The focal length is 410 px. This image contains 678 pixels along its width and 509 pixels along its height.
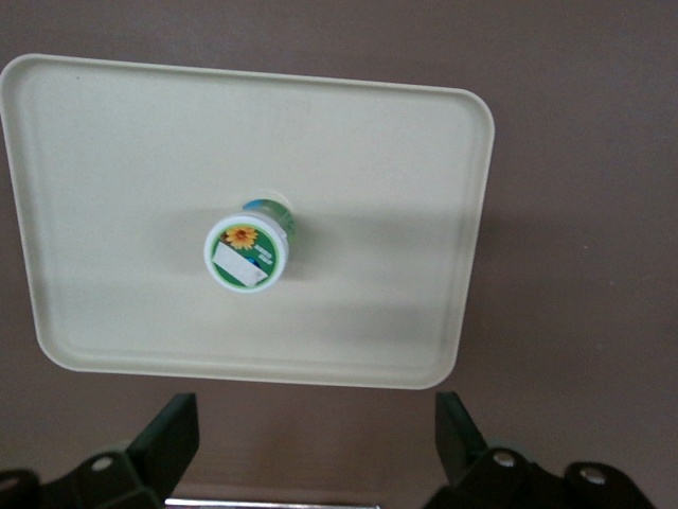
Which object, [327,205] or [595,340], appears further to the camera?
[595,340]

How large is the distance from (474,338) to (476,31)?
0.27 metres

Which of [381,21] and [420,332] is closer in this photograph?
[381,21]

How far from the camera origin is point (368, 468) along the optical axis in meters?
0.43

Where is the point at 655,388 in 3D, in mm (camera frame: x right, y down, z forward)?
(316, 136, 410)

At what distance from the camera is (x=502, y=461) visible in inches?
3.65

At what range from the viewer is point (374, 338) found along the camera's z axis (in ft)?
1.26

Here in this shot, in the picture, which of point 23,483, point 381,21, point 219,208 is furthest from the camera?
point 219,208

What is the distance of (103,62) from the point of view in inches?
12.12

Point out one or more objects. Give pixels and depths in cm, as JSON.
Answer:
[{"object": "tray", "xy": [127, 139], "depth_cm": 32.8}, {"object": "green round label", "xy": [247, 251], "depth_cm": 27.0}]

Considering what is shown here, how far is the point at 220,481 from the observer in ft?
1.42

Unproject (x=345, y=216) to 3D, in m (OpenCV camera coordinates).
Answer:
(0.002, -0.033, 0.351)

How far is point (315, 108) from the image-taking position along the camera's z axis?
0.33 metres

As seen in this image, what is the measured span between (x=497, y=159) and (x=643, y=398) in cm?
29.7

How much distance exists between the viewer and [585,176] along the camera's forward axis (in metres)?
0.35

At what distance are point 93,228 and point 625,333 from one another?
50.0 cm

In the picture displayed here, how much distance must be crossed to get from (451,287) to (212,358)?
234 mm

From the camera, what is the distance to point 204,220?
34.9 centimetres
